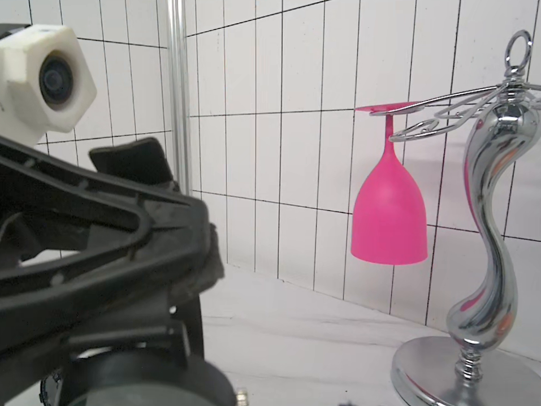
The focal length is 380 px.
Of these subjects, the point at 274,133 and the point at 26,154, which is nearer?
the point at 26,154

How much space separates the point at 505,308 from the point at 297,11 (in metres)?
0.521

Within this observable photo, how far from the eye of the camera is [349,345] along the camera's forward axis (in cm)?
54.4

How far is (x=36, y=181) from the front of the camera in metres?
0.090

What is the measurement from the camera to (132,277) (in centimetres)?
7.6

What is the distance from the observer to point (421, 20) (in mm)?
593

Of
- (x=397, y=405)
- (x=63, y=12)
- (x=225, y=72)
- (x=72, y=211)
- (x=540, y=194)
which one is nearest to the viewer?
(x=72, y=211)

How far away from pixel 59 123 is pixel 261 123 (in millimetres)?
628

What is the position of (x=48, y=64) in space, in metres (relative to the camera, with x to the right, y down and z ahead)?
(-0.092, -0.053, 0.143)

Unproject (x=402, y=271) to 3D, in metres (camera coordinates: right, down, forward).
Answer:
(0.199, 0.103, 0.649)

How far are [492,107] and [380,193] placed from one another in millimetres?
127

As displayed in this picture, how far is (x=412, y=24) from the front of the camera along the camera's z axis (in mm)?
599

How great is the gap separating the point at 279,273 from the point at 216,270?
706 millimetres

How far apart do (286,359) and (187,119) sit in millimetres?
563

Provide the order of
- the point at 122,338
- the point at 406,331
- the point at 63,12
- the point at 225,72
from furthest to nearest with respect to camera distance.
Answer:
1. the point at 225,72
2. the point at 63,12
3. the point at 406,331
4. the point at 122,338

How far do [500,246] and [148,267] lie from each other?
42.8 centimetres

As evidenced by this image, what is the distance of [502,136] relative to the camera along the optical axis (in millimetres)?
401

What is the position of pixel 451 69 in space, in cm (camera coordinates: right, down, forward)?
(23.8, -16.9, 58.2)

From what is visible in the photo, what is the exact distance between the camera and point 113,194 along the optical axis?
0.302ft

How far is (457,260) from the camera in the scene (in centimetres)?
60.5

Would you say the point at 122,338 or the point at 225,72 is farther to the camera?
the point at 225,72

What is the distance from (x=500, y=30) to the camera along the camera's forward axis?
549 mm

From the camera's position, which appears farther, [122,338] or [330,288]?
[330,288]
